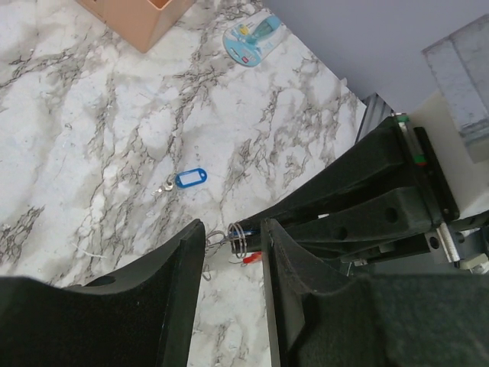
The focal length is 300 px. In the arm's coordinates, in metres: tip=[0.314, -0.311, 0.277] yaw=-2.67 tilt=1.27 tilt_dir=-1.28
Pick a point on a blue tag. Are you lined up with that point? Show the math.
Blue tag: at (192, 177)
Spot straight below the gripper: (132, 266)
Error right in the picture ≈ 0.067 m
Error up in the picture ≈ 0.125 m
Picture right, in the arm's axes = (cos(yaw), sin(yaw)) = (cos(-2.67), sin(-2.67)) = (-0.891, -0.454)
Picture up, in the arm's axes = (-sin(yaw), cos(yaw)) = (0.454, -0.891)
Move = error right × picture right + error up × picture up = 0.067 × (-0.891, -0.454) + 0.125 × (0.454, -0.891) = (-0.003, -0.142) m
Target = tip + move = (0.314, -0.311) + (-0.003, -0.142) = (0.311, -0.453) m
Distance to move = √((-0.003)² + (-0.142)²) = 0.142 m
Lined up (within 0.02 m)? 0.142 ≥ 0.02, so no
